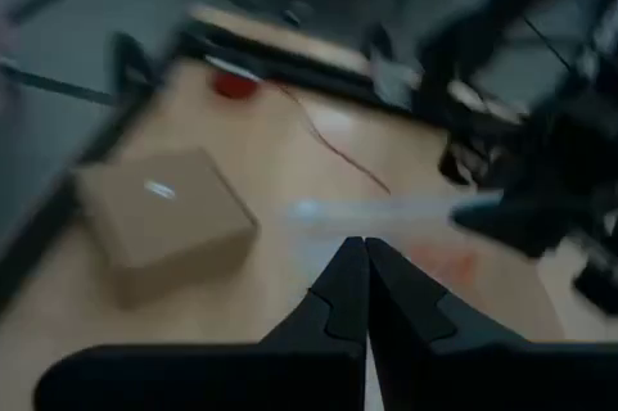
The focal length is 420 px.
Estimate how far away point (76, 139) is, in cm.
136.9
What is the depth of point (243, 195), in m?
0.417
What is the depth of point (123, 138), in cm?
42.0
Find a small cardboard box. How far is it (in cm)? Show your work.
Location: (172, 220)
Edges: (99, 239), (234, 194)
Span in pixels = sqrt((234 - 99)**2 + (239 - 194)**2) = 142 px
Actual span ~ 10.3 cm
Distance = focal length * actual span / span in pixels = 420 * 10.3 / 142 = 30.5 cm
